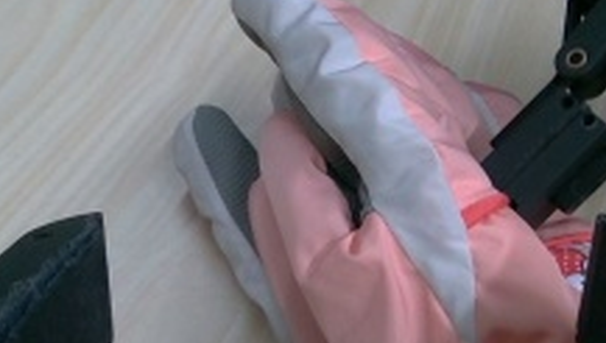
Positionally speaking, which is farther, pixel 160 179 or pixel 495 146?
pixel 160 179

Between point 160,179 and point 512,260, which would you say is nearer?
point 512,260

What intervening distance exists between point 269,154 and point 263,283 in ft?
0.132

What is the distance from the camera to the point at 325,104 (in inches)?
5.65

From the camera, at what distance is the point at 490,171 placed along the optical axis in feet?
0.504

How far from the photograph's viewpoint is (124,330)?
0.183 m

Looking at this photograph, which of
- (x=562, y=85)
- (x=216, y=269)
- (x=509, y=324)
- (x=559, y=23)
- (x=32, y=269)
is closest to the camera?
(x=32, y=269)

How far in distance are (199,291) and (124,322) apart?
0.082 ft

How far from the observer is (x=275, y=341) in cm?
18.6

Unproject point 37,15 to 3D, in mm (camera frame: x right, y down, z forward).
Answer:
(-111, -65, 256)

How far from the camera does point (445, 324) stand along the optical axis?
0.426 ft

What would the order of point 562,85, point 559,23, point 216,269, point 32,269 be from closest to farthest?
point 32,269
point 562,85
point 216,269
point 559,23

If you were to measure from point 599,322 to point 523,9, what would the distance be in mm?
234

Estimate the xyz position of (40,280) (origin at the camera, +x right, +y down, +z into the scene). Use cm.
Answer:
(-3.0, 1.2, 6.7)

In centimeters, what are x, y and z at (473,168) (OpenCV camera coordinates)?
(3.8, 0.0, 13.6)

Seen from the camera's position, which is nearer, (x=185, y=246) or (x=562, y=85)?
(x=562, y=85)

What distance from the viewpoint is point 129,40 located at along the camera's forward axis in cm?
25.3

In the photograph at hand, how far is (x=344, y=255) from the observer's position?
13.2cm

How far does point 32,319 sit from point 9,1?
23.3 centimetres

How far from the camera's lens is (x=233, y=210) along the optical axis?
0.186 meters

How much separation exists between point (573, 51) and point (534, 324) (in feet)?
0.261

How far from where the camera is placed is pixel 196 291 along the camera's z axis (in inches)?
7.62

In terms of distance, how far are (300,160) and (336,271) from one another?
0.036 meters
